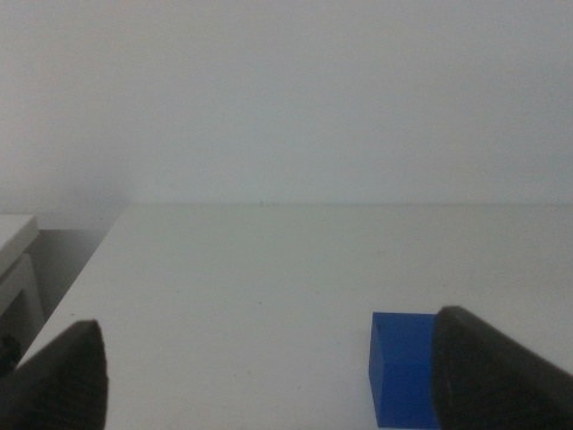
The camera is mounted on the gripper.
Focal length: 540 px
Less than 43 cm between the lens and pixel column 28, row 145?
No.
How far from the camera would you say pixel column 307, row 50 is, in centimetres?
58.6 cm.
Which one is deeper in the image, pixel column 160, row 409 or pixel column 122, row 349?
Pixel column 122, row 349.
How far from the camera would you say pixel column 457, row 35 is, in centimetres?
57.7 cm.
